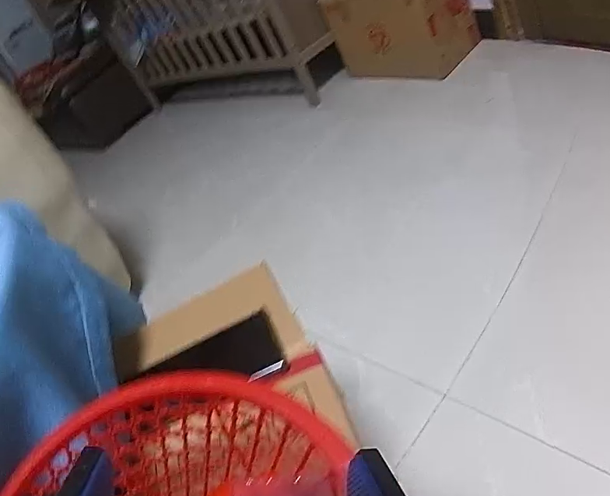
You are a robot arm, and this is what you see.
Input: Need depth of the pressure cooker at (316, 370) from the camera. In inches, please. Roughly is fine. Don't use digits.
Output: Not in view.
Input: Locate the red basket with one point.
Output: (140, 402)
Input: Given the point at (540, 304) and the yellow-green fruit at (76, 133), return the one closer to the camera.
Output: Not in frame.
